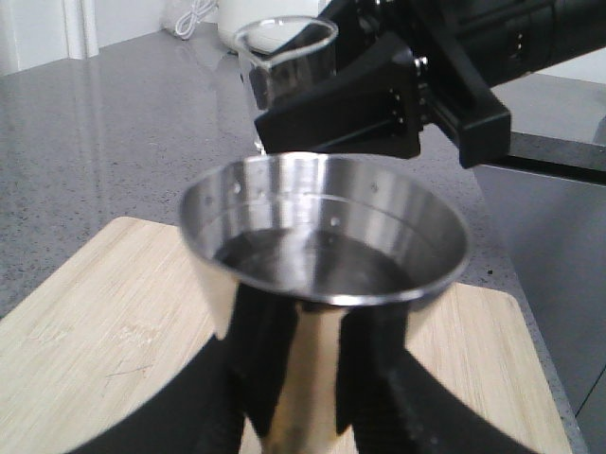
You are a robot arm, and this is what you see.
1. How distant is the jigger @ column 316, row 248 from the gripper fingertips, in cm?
2.6
